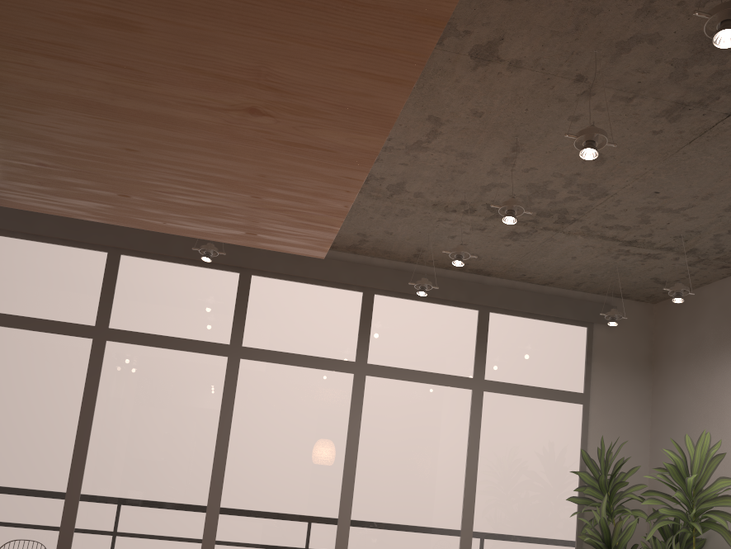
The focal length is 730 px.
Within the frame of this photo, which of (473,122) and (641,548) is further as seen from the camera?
(641,548)

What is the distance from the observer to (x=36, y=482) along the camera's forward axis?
5.21m

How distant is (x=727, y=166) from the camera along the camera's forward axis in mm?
3979

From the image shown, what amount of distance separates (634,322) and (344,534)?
3201 millimetres

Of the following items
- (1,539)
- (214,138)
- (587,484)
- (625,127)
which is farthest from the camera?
(587,484)

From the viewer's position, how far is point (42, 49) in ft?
6.92

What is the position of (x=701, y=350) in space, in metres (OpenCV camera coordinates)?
(2.71, 0.61, 5.82)

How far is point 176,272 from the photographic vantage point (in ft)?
19.1

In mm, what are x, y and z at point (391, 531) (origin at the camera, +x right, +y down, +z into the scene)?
(205, 2040, 5622)

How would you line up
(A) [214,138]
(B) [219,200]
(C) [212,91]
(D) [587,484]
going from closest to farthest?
1. (C) [212,91]
2. (A) [214,138]
3. (B) [219,200]
4. (D) [587,484]

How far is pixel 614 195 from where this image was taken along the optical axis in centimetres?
449

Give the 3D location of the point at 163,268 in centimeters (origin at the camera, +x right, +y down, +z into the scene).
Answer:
(-159, -4, 581)

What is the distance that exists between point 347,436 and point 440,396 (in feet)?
2.81

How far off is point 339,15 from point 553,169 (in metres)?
2.68

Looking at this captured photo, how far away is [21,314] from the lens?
217 inches

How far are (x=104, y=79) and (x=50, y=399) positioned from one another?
3.83m

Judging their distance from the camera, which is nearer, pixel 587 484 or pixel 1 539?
pixel 1 539

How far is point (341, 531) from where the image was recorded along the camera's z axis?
5.54m

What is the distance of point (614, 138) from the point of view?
3.83m

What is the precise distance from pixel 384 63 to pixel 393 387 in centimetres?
421

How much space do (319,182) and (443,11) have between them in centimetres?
112

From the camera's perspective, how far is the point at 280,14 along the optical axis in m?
1.84
